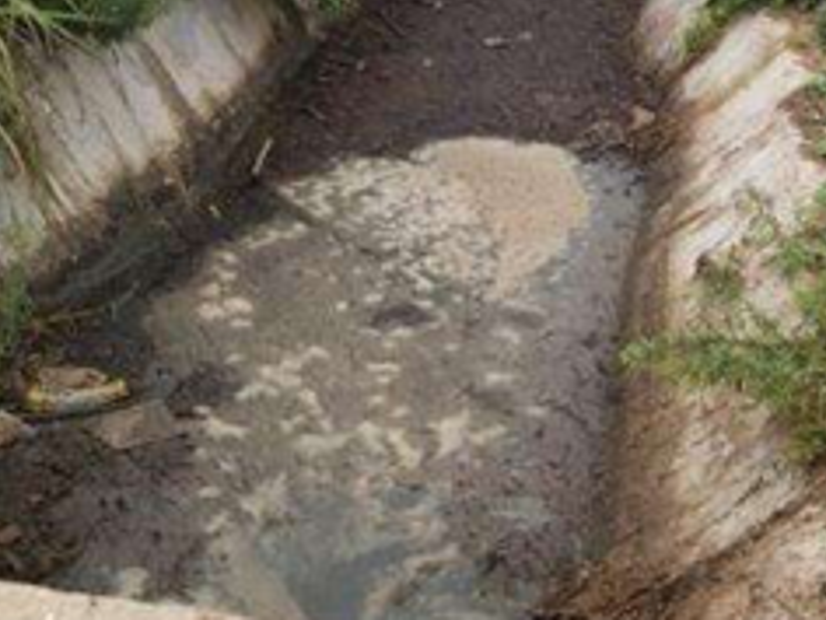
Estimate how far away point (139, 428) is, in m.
4.352
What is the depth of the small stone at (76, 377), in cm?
446.5
